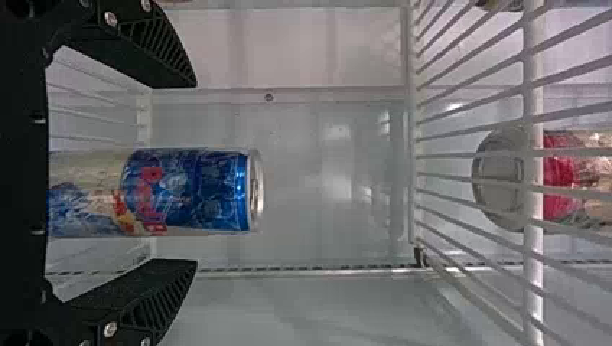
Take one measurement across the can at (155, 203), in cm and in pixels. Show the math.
Real size ≈ 4.9 cm
Edges: (154, 149), (156, 235)
Size in pixels = √((156 − 154)² + (235 − 149)²) = 86 px
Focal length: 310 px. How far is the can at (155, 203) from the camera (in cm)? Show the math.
Depth = focal length × real size / size in pixels = 310 × 4.9 / 86 = 17.7 cm
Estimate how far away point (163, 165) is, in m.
0.17
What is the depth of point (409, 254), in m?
0.34
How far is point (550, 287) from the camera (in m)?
0.29
